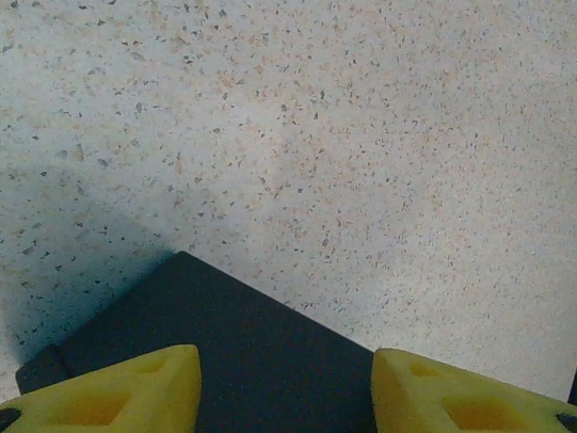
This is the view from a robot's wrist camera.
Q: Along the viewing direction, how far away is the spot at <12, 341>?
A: Its depth is about 151 millimetres.
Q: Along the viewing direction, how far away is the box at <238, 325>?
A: Its depth is about 137 millimetres.
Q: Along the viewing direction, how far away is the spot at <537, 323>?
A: Its depth is about 517 millimetres.
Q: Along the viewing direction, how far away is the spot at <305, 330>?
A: Its depth is about 128 millimetres.
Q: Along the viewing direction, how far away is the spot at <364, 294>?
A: Its depth is about 281 millimetres.
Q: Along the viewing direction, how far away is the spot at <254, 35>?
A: Its depth is about 189 millimetres.
